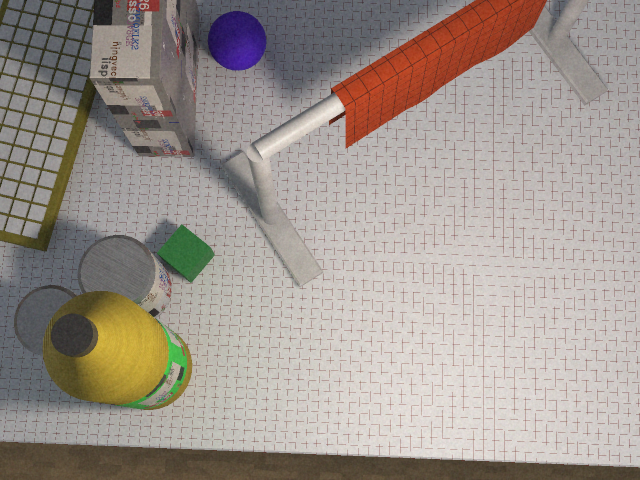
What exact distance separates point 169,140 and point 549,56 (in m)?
0.43

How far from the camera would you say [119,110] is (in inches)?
33.66

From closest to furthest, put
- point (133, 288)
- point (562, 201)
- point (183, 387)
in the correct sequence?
point (133, 288), point (183, 387), point (562, 201)

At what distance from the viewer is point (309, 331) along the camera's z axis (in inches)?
37.63

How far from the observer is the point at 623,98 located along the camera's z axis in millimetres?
1013

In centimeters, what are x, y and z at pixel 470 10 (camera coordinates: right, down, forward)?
(12.7, -19.4, 76.6)

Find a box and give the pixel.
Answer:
[148,71]

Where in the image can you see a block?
[186,253]

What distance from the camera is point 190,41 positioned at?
96.0cm

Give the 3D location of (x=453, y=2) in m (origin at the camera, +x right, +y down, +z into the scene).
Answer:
(0.153, -0.272, 1.037)

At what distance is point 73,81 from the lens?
3.268 ft

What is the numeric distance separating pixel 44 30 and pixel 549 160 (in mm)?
579

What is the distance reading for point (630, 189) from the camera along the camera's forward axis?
990mm

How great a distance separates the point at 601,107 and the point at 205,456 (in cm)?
99.1

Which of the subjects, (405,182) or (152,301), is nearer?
(152,301)

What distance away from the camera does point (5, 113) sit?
39.02 inches

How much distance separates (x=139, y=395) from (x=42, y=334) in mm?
129

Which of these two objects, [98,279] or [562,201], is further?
[562,201]

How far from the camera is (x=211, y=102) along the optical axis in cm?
101.0
